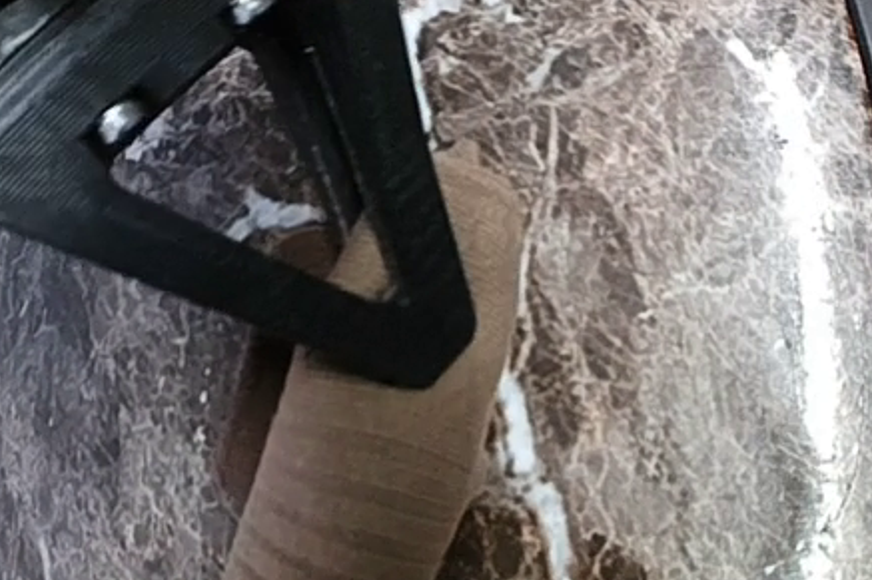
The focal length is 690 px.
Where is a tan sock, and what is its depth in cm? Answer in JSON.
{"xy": [370, 475], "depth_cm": 10.2}
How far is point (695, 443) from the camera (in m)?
0.11
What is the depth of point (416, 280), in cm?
10.2
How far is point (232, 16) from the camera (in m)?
0.08
